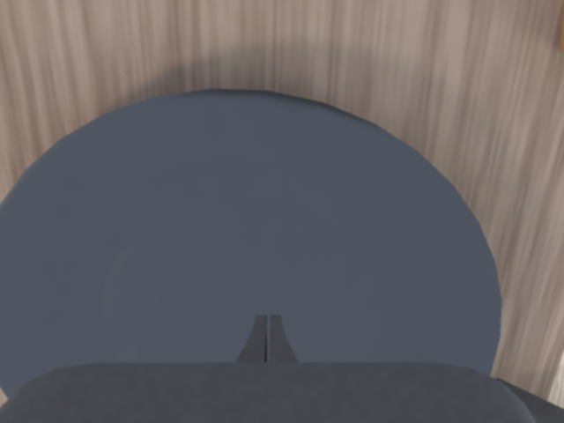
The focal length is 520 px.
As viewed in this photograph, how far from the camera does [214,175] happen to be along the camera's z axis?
9.65 inches

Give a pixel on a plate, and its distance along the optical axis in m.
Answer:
(238,241), 0.264 m

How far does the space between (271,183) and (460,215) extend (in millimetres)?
89

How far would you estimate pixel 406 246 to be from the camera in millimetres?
257

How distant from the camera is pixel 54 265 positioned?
0.262 metres

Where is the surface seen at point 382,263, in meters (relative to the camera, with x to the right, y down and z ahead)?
(0.052, 0.027, 0.267)

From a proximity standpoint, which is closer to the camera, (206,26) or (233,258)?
(206,26)

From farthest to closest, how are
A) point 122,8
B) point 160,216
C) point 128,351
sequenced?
1. point 128,351
2. point 160,216
3. point 122,8

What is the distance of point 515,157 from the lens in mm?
249

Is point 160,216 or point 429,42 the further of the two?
point 160,216

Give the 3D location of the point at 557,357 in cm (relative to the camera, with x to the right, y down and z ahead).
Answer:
(16.0, 8.5, 30.0)

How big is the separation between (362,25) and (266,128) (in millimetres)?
61

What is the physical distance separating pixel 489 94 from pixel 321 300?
13.2cm

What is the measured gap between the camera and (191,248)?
266 mm

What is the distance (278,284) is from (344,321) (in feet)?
0.143

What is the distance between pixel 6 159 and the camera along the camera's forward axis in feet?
0.822

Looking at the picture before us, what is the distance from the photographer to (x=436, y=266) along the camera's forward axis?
25.8cm

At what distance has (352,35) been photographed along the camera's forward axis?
22.6 centimetres
